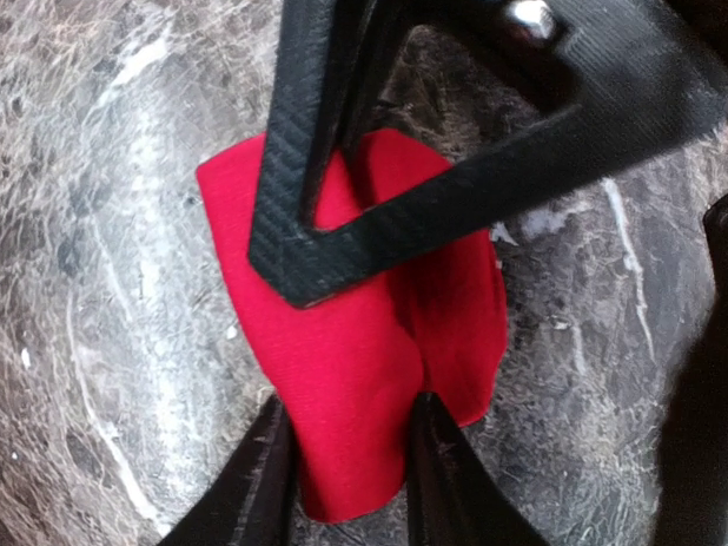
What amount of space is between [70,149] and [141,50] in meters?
0.035

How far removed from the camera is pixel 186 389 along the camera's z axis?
93 millimetres

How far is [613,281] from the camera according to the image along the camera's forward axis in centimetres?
11.5

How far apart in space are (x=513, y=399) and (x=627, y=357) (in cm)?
4.8

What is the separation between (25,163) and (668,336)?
8.68 inches

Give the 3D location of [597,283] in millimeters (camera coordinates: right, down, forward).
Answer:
(74, 3, 113)

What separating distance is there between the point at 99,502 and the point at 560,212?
16.2cm

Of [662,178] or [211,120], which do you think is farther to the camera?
[662,178]

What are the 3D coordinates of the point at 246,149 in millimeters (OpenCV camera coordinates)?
(-23, -24, 75)

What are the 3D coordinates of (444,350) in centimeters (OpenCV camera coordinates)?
(2.0, 1.9, 9.8)

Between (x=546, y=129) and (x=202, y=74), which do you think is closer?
(x=546, y=129)

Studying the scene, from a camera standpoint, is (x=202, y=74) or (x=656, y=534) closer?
(x=202, y=74)

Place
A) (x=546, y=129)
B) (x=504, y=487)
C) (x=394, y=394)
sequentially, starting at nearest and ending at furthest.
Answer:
(x=546, y=129), (x=394, y=394), (x=504, y=487)

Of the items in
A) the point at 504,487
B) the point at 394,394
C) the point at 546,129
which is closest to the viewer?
the point at 546,129

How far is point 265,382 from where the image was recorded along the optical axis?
0.316 feet

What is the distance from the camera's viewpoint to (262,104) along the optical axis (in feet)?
0.318

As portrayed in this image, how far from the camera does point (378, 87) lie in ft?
0.245

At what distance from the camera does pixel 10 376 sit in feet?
0.272

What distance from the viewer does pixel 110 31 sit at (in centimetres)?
8.9

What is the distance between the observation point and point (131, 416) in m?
0.090

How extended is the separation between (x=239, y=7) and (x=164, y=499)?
14.1cm

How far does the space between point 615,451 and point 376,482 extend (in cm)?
9.7

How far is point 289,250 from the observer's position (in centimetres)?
7.0
